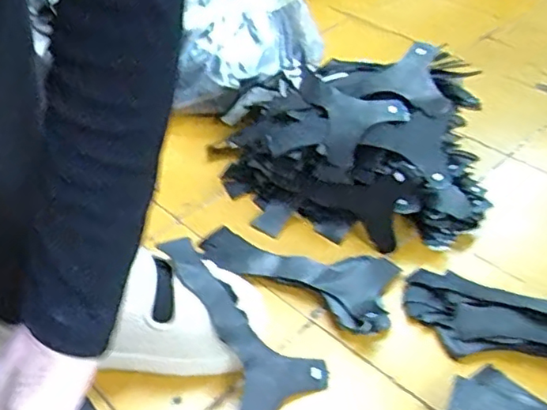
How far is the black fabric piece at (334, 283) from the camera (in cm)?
60.3
